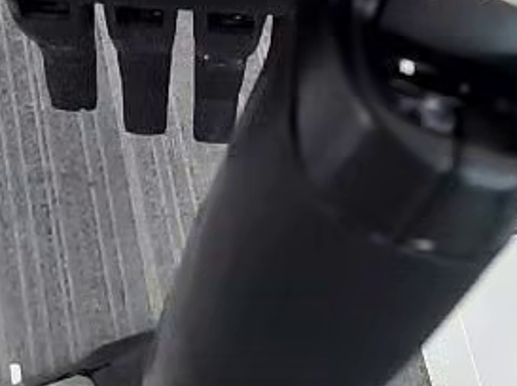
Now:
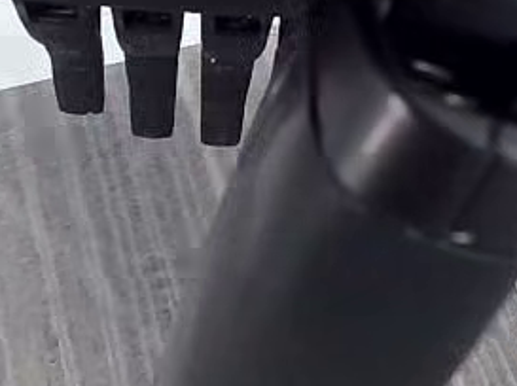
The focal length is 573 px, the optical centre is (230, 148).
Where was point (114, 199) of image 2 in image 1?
[8, 103]
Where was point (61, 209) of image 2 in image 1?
out of view
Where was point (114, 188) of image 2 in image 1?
[9, 91]
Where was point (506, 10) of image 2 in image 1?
on the gripper
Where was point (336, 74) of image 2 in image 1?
on the gripper
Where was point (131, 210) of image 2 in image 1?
[24, 117]
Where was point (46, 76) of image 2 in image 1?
out of view
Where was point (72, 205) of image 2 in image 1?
out of view
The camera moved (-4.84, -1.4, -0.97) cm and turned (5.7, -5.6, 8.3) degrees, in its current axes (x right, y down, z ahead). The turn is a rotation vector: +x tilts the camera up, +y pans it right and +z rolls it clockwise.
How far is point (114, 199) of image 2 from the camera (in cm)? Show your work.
In image 1: (8, 103)
Lens distortion: small
Corrected for the turn = (8, 103) rotated by (-5.7, 5.6, -8.3) degrees = (70, 188)
Shift in x = 70 - 114 = -44 px
Pixels from centre = 70 - 230 = -160 px
Depth = (focal length × move right - pixels from centre × move ahead) / shift = (573 × (-4.84) - (-160) × (-0.97)) / (-44) = (-2773.32 - 155.2) / (-44) = -2928.52 / (-44) = 66.6 cm
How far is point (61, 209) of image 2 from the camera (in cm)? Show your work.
In image 1: out of view, so can't triangulate
Estimated depth ≈ 65.6 cm
